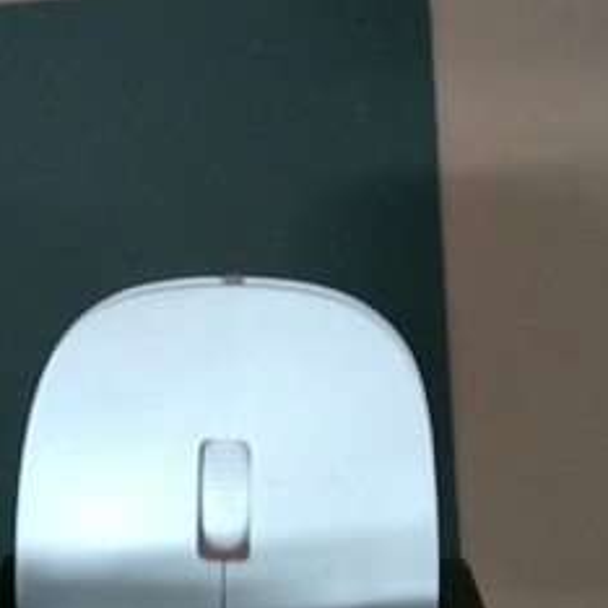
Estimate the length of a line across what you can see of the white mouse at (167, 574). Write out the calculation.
True size ≈ 5.8 cm
Edges: (19, 574), (435, 574)
Size in pixels = 435 - 19 = 416 px
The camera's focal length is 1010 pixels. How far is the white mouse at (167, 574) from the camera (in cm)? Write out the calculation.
Distance = focal length · true size / size in pixels = 1010 · 5.8 / 416 = 14.1 cm
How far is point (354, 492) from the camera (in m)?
0.139
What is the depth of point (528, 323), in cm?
25.8
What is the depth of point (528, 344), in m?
0.259
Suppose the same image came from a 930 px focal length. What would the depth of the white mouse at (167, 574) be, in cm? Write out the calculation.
Distance = focal length · true size / size in pixels = 930 · 5.8 / 416 = 13.0 cm
